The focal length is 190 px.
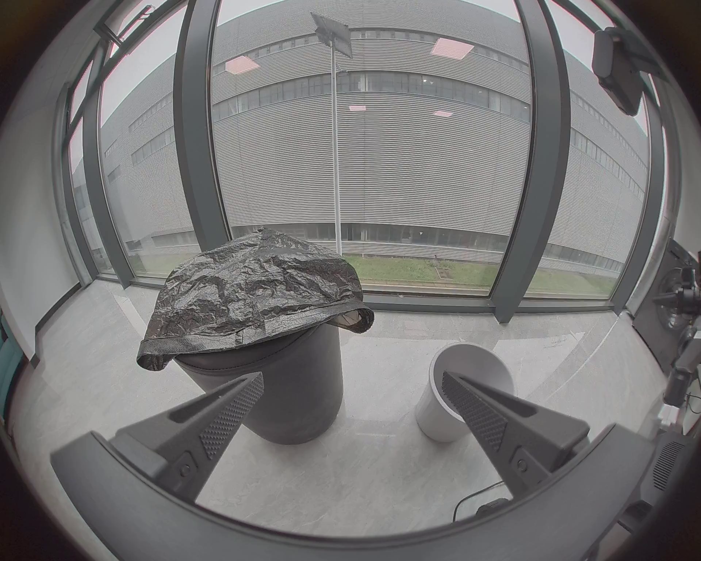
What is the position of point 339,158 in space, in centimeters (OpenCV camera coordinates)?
(-4.4, -46.9, 65.0)

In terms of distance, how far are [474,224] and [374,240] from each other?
455 millimetres

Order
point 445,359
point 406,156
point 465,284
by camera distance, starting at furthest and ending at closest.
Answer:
point 465,284, point 406,156, point 445,359

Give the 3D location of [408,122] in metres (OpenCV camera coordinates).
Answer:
(0.211, -0.583, 0.554)

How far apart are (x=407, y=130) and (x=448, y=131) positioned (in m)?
0.16

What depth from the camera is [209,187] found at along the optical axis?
67.2cm

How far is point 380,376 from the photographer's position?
24.42 inches

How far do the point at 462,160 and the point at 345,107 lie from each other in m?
0.49

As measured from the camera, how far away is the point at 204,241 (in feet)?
2.35

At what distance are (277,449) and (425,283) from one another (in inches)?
35.32

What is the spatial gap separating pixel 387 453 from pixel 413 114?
3.617 feet

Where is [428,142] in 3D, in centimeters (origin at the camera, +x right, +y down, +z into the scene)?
(28.9, -51.9, 58.5)

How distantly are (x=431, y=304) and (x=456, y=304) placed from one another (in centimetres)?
13.6

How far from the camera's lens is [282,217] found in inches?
31.15

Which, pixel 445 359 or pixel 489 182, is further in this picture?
pixel 489 182

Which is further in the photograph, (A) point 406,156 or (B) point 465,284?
(B) point 465,284

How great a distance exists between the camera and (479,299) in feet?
2.90

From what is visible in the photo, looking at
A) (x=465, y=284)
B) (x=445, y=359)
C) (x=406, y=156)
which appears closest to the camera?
(x=445, y=359)

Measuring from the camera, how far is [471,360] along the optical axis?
17.55 inches

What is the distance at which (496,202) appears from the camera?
2.172ft

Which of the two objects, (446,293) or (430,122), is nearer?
(430,122)

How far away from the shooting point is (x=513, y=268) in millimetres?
709

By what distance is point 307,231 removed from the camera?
2.686ft
